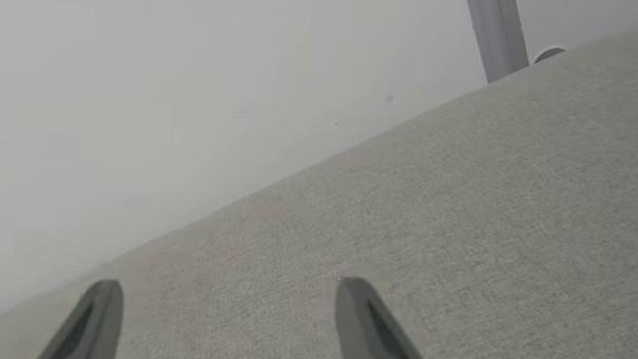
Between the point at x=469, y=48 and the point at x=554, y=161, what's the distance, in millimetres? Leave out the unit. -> 306
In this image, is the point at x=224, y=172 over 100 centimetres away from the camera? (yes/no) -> no
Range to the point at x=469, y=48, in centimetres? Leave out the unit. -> 60.4
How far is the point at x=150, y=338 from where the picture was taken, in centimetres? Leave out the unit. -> 31.5
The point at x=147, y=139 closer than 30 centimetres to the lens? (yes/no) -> no
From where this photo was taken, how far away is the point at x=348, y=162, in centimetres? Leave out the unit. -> 41.0
